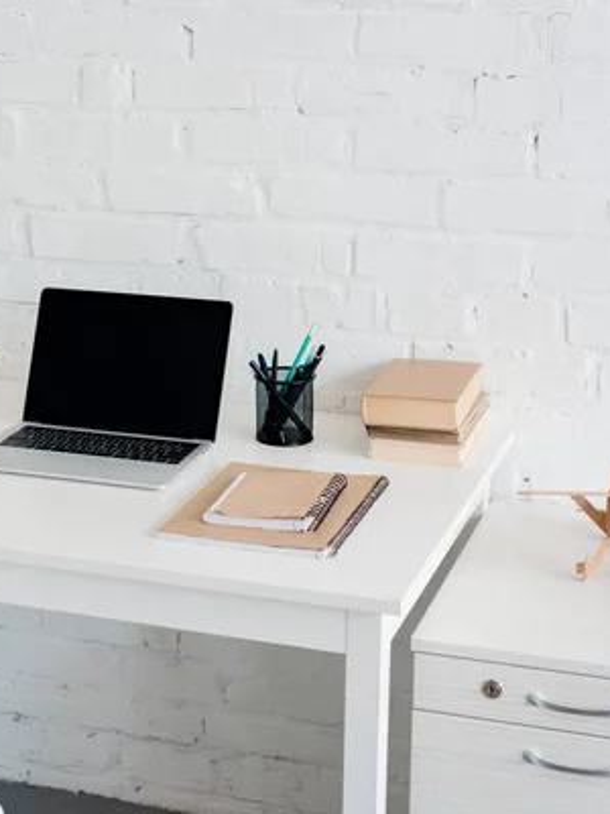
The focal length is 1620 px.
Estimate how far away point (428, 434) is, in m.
2.129
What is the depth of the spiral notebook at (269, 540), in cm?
189.7
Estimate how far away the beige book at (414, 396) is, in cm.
213.5
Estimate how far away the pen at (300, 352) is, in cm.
221.1
